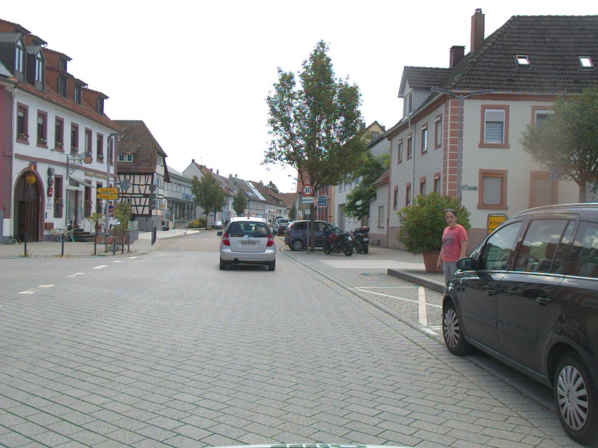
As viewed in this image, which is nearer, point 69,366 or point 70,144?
point 69,366

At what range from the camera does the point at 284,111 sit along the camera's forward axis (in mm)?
29809

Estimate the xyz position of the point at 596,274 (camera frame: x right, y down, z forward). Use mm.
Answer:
(2039, 331, 4187)

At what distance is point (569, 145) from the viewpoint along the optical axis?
39.2 ft

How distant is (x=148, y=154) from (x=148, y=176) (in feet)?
9.29

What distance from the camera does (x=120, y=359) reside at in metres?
6.51

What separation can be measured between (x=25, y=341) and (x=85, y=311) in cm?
240

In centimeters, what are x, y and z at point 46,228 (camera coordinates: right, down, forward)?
(-1459, 25, 3462)

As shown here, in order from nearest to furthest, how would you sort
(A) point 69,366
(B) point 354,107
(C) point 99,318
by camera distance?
(A) point 69,366 → (C) point 99,318 → (B) point 354,107

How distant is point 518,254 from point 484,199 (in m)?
23.1

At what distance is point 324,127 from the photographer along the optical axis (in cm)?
2851

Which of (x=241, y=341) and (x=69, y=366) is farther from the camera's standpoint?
(x=241, y=341)

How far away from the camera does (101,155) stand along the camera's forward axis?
4359 cm

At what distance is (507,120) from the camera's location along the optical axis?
89.1 ft

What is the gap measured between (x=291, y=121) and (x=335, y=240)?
6.28 meters

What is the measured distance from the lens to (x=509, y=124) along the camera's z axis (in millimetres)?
27444

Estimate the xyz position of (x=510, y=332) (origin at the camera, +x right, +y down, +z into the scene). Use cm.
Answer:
(186, 92, 536)

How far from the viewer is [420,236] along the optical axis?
53.4 ft

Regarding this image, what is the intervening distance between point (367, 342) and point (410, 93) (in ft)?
98.1

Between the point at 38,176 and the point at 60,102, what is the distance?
17.1 feet

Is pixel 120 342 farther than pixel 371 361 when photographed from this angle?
Yes

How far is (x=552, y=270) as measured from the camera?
4802 mm

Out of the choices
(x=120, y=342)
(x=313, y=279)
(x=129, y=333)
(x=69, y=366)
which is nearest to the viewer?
(x=69, y=366)
